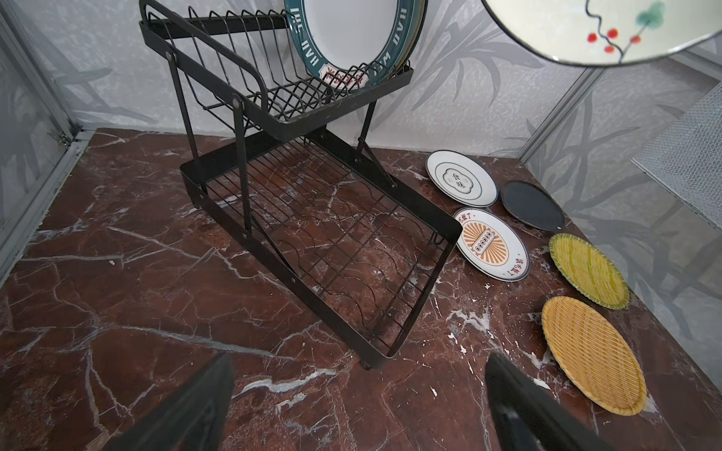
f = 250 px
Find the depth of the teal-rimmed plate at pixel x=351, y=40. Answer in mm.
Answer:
Roughly 375 millimeters from the viewpoint.
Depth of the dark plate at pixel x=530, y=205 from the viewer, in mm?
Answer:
Looks like 679 millimeters.
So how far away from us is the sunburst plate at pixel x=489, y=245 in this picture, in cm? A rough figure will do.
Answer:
The camera is 55 centimeters from the sunburst plate at pixel x=489, y=245.
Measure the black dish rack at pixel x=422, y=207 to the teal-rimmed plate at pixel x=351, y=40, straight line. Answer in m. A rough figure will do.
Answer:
Around 0.29 meters, point to point.
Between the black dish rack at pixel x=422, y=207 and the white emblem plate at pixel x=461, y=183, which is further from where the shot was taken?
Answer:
That would be the white emblem plate.
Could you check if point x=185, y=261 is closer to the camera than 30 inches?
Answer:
yes
